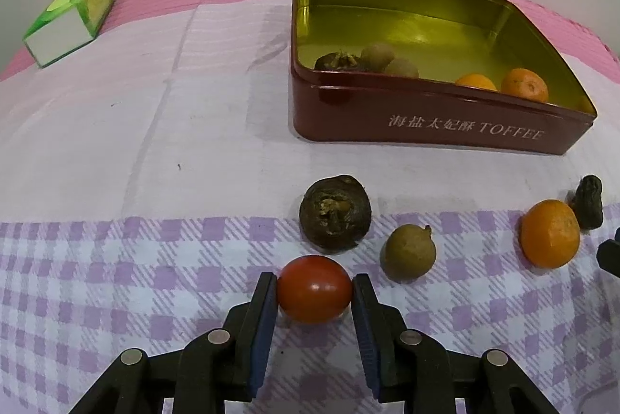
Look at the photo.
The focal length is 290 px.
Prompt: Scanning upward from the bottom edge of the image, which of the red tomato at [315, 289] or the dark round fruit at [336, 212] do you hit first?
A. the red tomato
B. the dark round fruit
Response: A

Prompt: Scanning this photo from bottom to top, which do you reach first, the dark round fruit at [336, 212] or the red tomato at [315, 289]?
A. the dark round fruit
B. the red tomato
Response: B

